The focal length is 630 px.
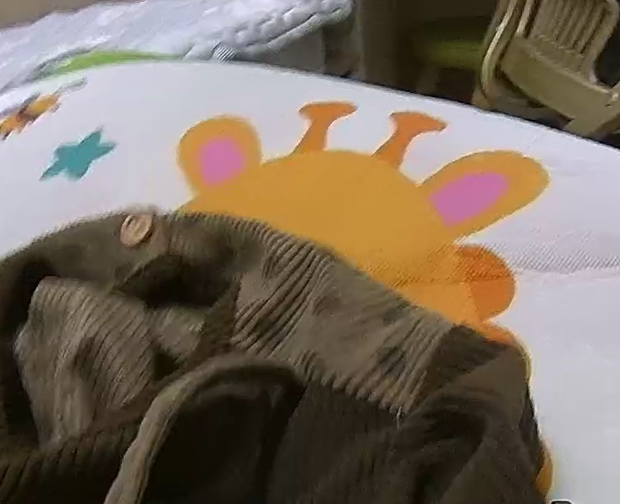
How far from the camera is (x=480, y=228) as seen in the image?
0.241m

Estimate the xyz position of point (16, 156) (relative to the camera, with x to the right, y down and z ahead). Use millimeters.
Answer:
(-176, -63, 349)

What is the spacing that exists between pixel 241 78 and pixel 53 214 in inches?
5.65

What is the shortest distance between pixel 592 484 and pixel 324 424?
0.257 ft

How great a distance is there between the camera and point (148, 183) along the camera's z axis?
29.7cm

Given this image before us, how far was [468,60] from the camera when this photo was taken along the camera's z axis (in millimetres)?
1298

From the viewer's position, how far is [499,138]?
0.285m

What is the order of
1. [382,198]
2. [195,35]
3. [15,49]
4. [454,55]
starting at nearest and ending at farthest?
1. [382,198]
2. [195,35]
3. [15,49]
4. [454,55]

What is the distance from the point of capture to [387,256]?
238 mm

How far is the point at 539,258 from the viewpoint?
0.746 feet

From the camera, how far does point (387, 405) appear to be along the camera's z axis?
0.440 ft

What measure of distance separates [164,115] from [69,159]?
5.8 centimetres

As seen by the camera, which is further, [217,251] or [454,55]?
[454,55]

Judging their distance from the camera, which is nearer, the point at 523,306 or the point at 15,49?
the point at 523,306

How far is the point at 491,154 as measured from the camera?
27.4 centimetres

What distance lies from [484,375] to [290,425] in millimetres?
45

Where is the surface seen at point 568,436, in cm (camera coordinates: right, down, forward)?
(7.4, 5.2, 16.4)

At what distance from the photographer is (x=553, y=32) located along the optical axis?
764 millimetres

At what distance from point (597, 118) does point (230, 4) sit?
1.879 feet

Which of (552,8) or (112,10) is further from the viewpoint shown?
(112,10)

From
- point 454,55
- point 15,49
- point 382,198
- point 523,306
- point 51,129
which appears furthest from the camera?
point 454,55

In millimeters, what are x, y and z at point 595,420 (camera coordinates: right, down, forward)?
(84, 48, 167)

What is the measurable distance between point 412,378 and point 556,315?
91 mm
